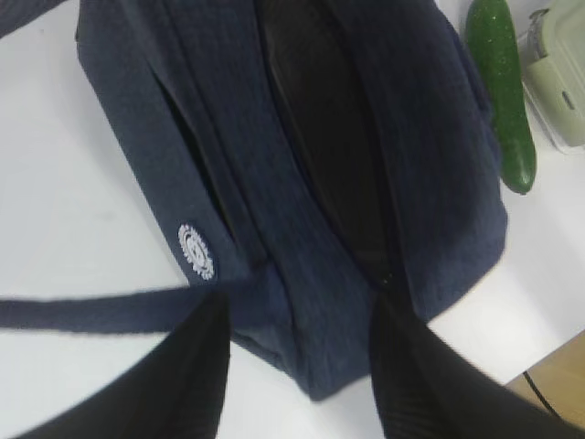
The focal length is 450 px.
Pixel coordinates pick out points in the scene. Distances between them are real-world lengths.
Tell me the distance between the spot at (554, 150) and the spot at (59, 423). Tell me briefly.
Approximately 481 mm.
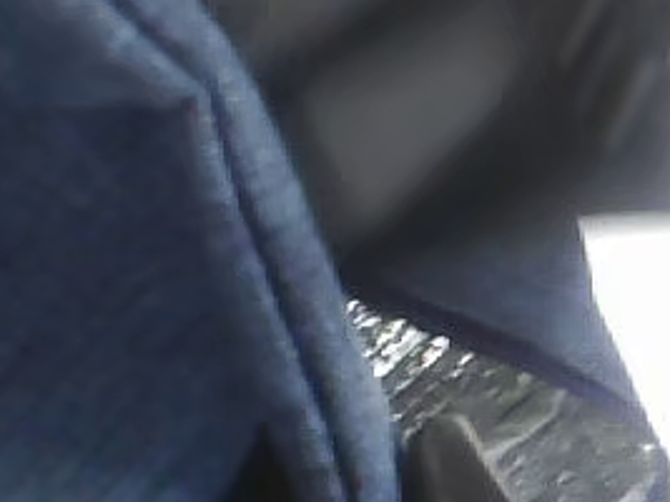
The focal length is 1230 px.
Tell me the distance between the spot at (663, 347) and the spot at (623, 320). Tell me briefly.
Approximately 17 mm.
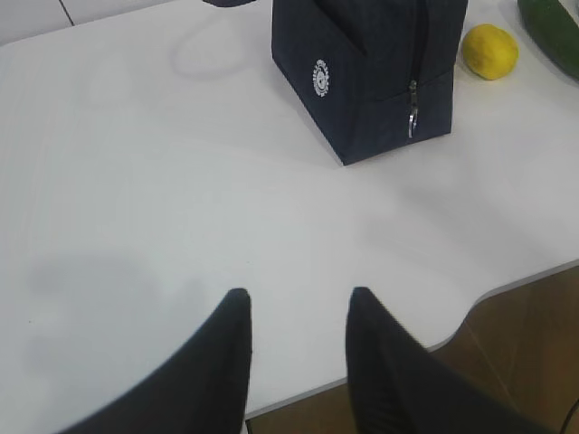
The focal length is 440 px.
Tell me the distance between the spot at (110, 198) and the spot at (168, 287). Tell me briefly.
Approximately 131 mm.
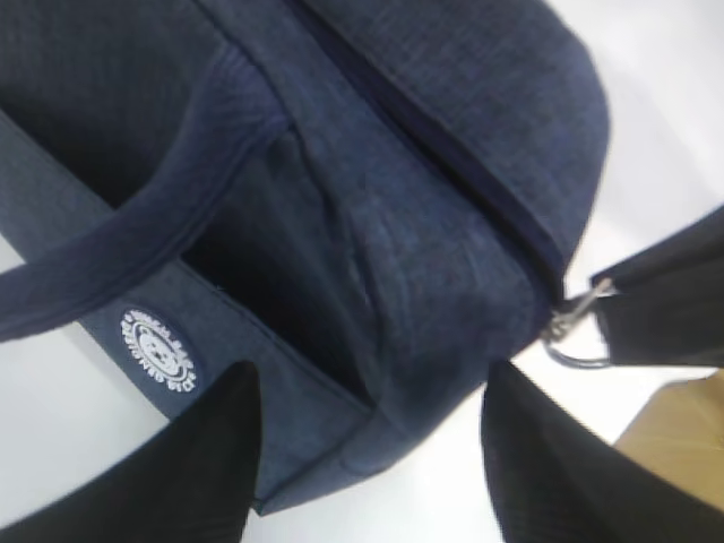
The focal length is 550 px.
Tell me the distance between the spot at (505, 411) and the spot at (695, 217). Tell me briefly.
Approximately 419 mm.
